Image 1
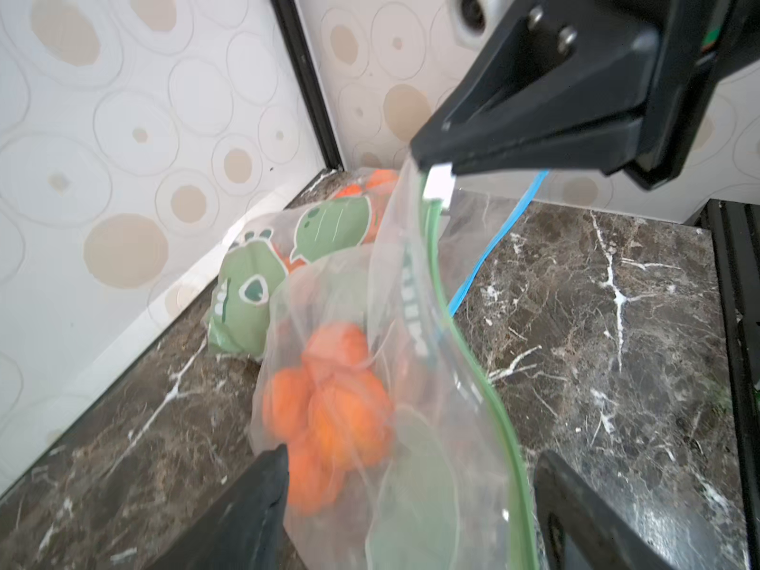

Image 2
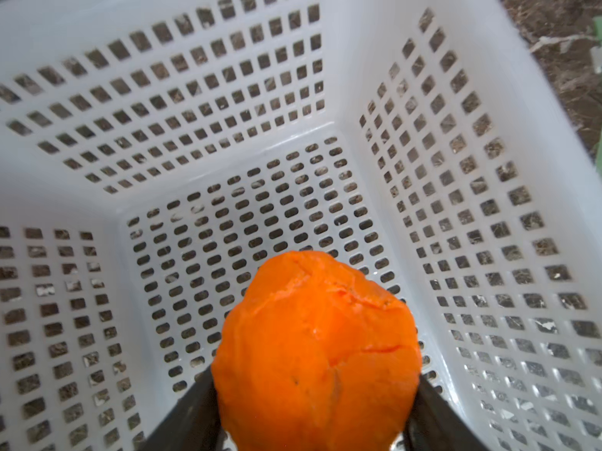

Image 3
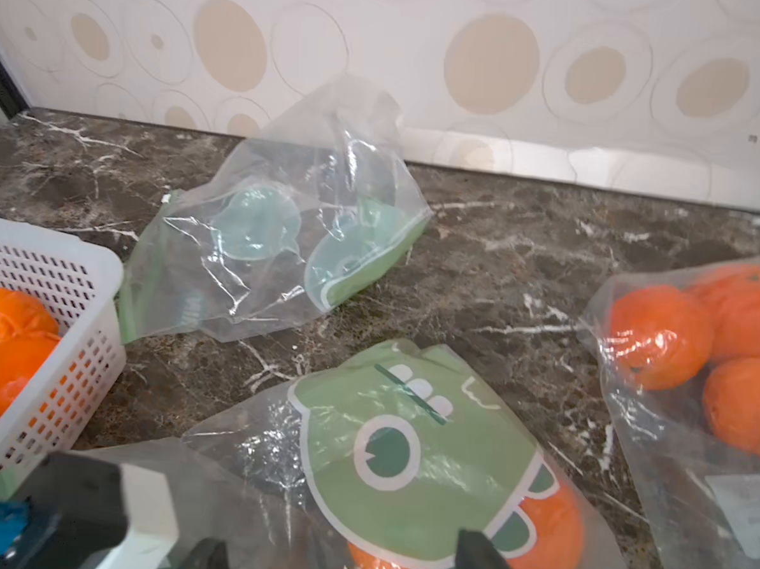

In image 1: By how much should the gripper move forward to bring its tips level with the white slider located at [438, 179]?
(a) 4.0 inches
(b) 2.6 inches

(b) 2.6 inches

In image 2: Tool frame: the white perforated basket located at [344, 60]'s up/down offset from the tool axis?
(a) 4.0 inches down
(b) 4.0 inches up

(b) 4.0 inches up

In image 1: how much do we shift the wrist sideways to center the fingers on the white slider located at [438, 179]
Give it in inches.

0.5 inches right.

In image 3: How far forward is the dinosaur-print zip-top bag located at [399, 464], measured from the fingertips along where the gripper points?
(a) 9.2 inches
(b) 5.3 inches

(b) 5.3 inches

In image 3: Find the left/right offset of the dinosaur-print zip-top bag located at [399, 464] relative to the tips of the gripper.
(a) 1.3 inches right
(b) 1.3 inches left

(a) 1.3 inches right

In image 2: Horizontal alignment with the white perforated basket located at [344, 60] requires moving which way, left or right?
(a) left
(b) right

(b) right

